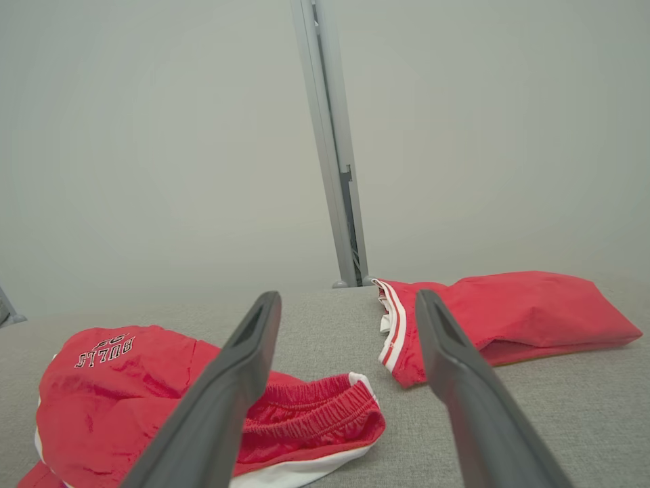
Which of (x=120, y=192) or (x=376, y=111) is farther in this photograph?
(x=120, y=192)

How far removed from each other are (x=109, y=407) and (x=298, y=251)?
0.520 m

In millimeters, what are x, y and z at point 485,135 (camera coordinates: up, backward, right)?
(205, -632, 306)

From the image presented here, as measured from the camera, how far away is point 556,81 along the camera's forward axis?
0.584 m

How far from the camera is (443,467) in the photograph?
7.59 inches

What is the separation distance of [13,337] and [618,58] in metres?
1.085

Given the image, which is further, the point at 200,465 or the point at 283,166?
the point at 283,166

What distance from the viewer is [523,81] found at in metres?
0.594

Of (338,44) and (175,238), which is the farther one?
(175,238)

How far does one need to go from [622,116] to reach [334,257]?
0.611 meters

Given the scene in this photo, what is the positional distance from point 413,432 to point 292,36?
0.657 m

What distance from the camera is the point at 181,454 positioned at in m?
0.059

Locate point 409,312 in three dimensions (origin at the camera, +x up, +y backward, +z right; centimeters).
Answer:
(-6.5, -31.2, 8.1)

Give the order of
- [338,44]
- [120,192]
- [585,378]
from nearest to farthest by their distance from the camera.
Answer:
[585,378] < [338,44] < [120,192]

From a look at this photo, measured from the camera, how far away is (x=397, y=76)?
0.626 meters

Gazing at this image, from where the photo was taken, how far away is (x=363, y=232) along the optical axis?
2.429 feet

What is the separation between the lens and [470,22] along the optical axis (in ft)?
1.900

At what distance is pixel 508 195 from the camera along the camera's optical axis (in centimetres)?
66.0

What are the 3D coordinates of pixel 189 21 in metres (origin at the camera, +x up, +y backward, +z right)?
(0.402, -0.642, -0.244)

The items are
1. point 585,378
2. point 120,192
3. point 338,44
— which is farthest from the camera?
point 120,192

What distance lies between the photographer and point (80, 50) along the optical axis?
68.4 centimetres

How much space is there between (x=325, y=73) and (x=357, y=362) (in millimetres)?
557

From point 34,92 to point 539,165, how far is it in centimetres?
103.3
